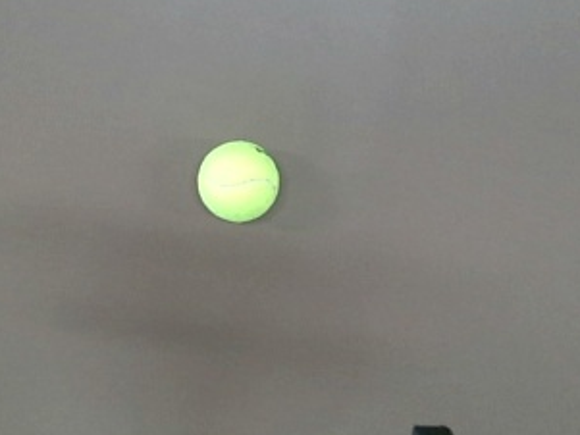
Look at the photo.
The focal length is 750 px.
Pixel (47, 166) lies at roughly 64cm from the camera.
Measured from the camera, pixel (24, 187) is 64cm away.
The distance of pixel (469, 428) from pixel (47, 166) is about 44cm.
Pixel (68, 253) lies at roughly 65cm from the camera.
